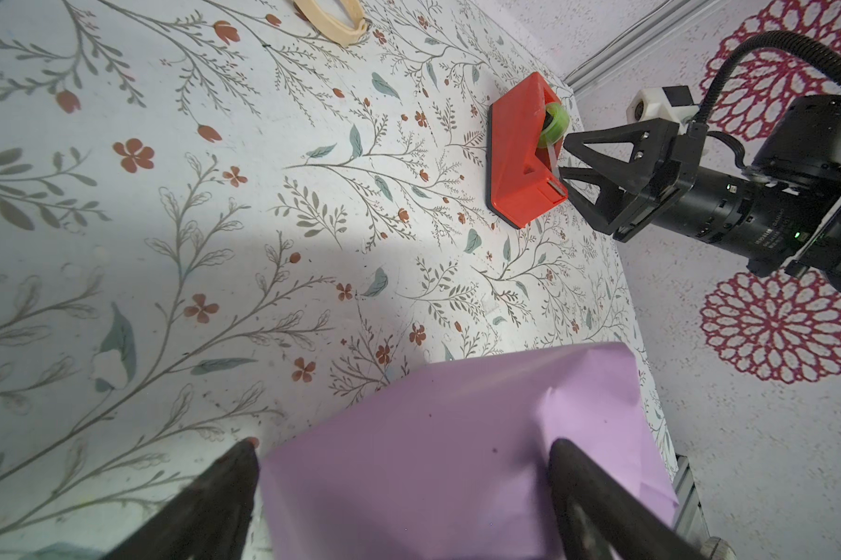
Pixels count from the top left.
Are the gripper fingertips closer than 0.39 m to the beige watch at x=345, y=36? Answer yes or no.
Yes
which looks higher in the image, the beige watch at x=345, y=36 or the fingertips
The beige watch at x=345, y=36
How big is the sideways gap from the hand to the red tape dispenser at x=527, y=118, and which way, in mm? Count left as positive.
-140
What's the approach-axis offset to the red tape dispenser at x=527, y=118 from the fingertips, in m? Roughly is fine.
0.32
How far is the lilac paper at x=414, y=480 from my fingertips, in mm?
6
